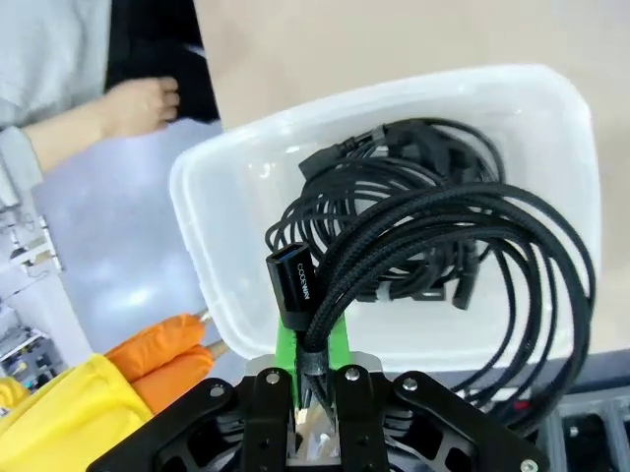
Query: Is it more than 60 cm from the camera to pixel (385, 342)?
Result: no
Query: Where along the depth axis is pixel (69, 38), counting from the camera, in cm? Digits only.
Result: 35.7
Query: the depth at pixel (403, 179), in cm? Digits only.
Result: 25.4
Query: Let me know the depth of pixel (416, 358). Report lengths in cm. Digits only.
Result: 26.2
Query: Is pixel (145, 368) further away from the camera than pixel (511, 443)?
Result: yes
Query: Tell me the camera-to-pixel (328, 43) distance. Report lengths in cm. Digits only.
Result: 31.3
